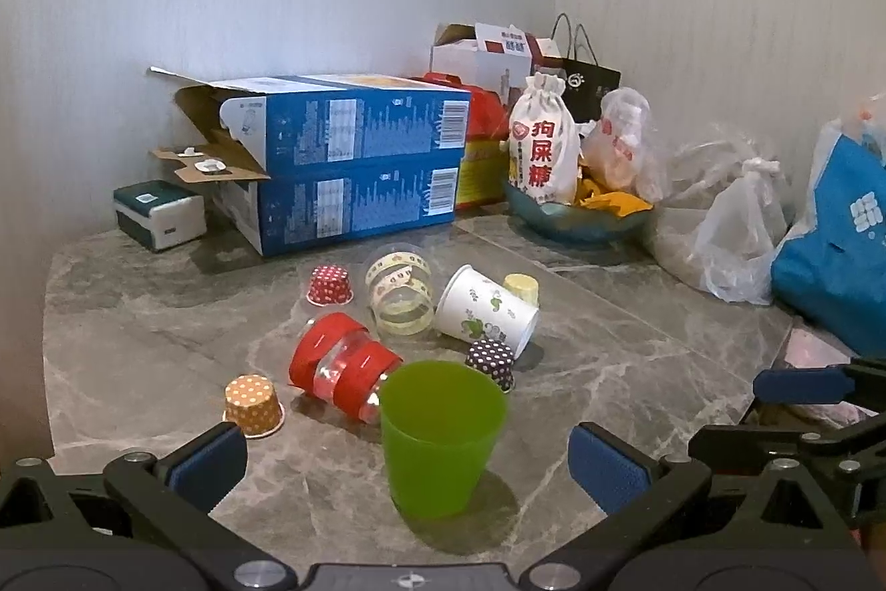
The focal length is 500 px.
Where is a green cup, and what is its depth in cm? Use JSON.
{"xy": [441, 412], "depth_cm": 30.5}
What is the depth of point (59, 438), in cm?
31.8
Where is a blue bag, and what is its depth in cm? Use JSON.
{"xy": [831, 271], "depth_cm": 48.5}
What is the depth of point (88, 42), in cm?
52.5
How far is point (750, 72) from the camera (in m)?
0.731
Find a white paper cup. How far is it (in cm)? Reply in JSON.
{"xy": [474, 307], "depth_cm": 43.7}
